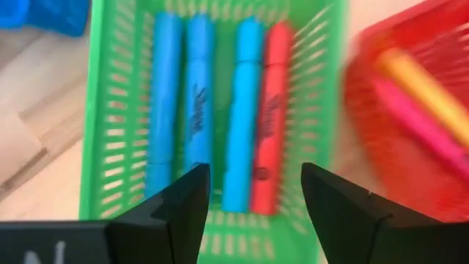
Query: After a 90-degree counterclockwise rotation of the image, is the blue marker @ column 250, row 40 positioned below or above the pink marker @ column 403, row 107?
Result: below
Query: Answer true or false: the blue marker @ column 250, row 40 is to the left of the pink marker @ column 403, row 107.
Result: true
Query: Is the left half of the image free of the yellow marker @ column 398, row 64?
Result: yes
